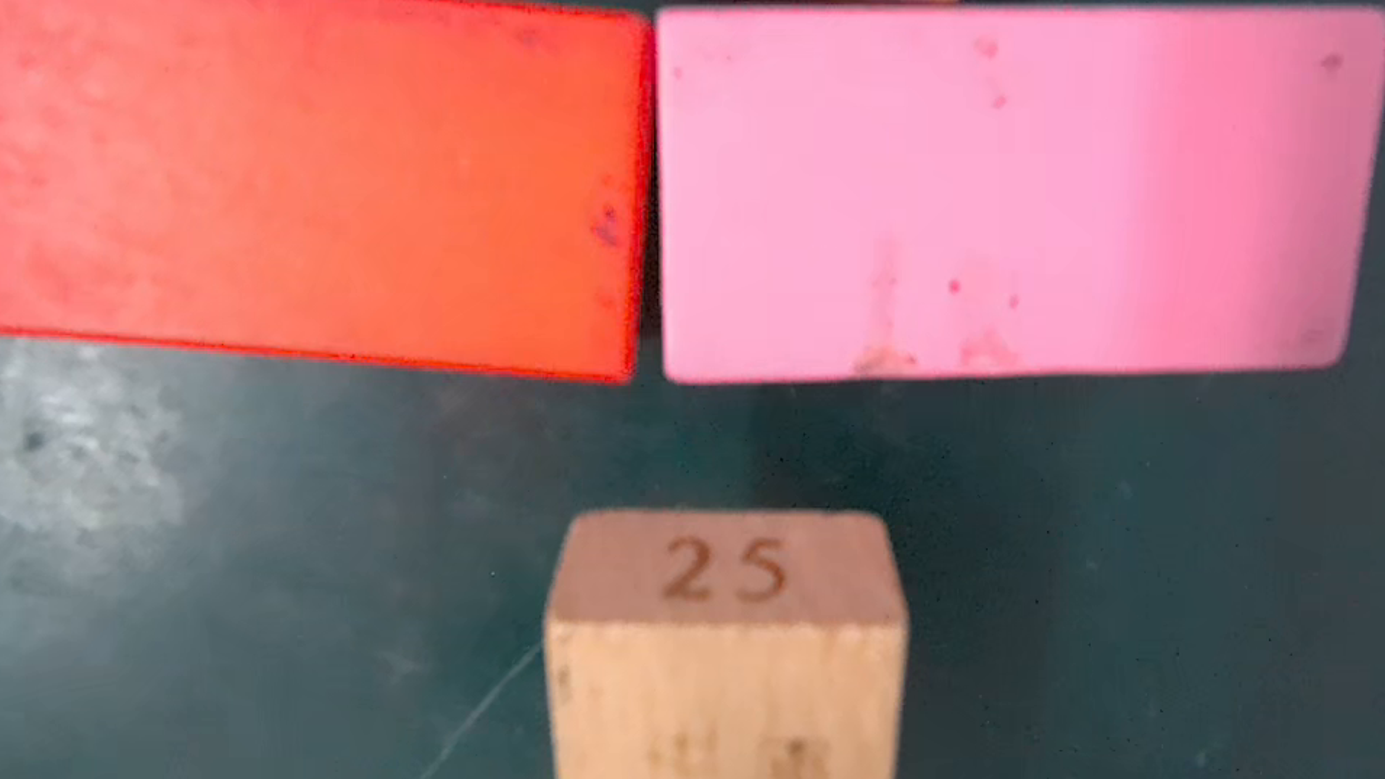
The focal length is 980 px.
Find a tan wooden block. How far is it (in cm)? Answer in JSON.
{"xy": [727, 623], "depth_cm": 6.8}
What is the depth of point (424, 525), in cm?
10.7
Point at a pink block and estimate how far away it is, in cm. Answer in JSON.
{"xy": [959, 193], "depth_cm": 8.6}
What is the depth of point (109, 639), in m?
0.11
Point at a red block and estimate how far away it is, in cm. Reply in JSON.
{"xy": [196, 157], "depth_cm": 8.2}
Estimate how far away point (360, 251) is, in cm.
8.6
